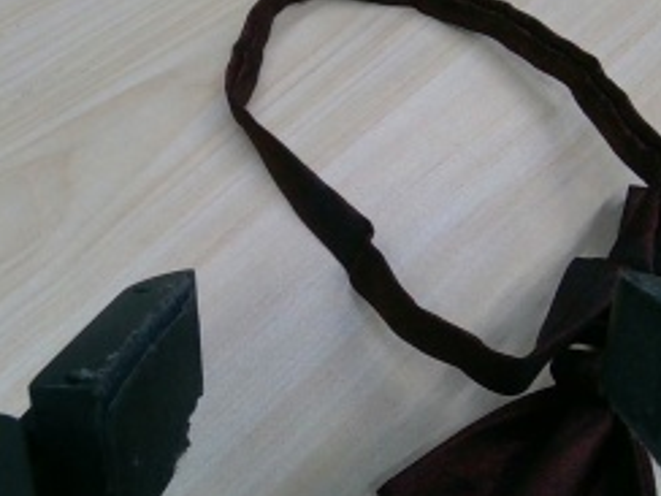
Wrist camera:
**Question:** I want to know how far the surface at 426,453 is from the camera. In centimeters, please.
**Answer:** 13.3 centimeters

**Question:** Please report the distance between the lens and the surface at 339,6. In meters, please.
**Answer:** 0.218 meters

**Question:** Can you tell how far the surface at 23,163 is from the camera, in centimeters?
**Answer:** 18.9 centimeters

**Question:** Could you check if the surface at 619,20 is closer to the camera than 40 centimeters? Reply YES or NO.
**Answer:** YES

